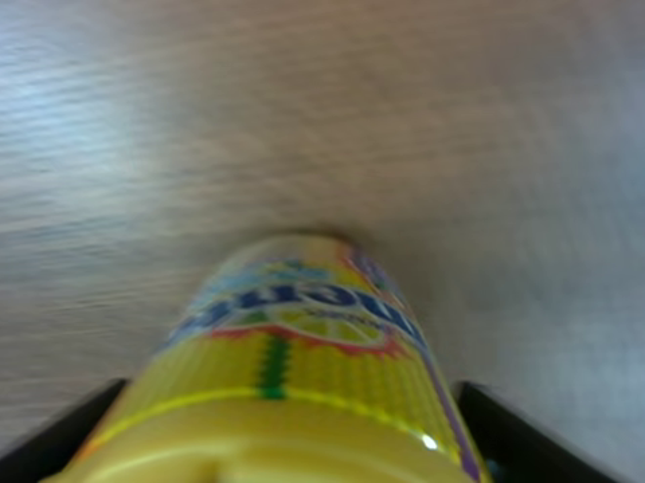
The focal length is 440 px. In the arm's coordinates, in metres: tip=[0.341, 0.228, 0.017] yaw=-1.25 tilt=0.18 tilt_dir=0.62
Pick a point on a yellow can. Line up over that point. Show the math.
Yellow can: at (288, 391)
Where the gripper would land: (300, 336)
Gap right in the picture ≈ 0.001 m
Gap up in the picture ≈ 0.025 m (measured in the arm's xy plane; from this camera angle, the point appears below the landing spot)
Picture right, in the arm's axes = (cos(yaw), sin(yaw)) = (cos(-1.25), sin(-1.25)) = (0.315, -0.949)
Picture up, in the arm's axes = (-sin(yaw), cos(yaw)) = (0.949, 0.315)
Move = gap right × picture right + gap up × picture up = 0.001 × (0.315, -0.949) + 0.025 × (0.949, 0.315) = (0.024, 0.007) m
New position = tip + move = (0.341, 0.228) + (0.024, 0.007) = (0.365, 0.235) m
Distance to move = √(0.024² + 0.007²) = 0.025 m
Lined up before moving (within 0.02 m)? 0.025 ≥ 0.02, so no
